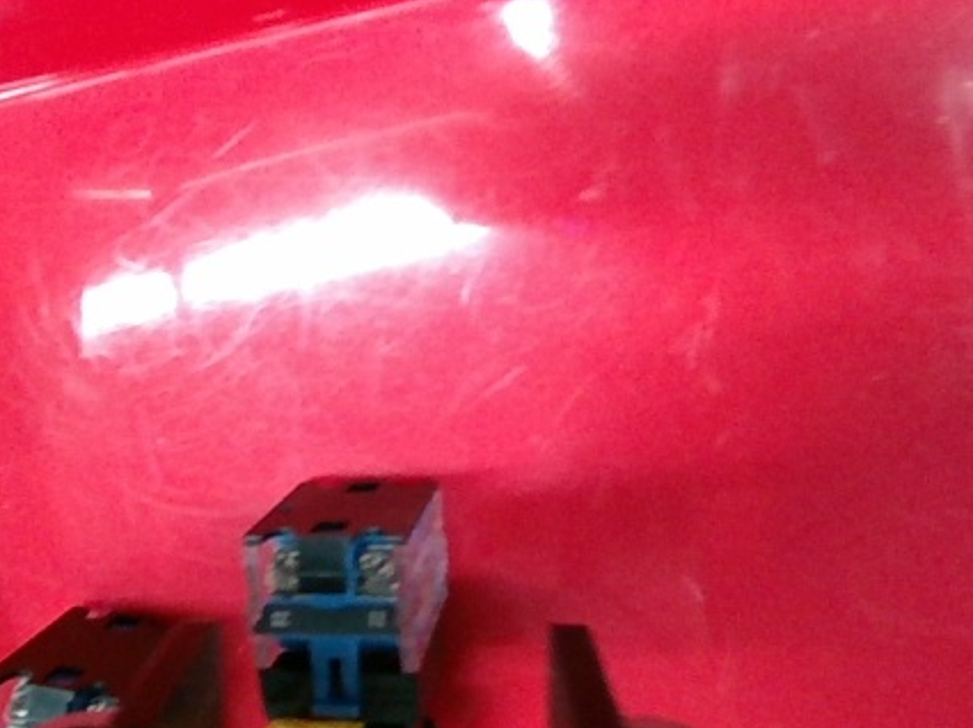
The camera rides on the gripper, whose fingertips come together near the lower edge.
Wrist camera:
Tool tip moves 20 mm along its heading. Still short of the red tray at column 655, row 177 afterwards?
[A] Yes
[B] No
[B] No
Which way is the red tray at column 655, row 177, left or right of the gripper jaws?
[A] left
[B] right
[B] right
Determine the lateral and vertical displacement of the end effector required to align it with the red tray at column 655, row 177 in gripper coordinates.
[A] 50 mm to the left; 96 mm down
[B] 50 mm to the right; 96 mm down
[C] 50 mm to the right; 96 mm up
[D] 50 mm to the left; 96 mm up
[C] 50 mm to the right; 96 mm up
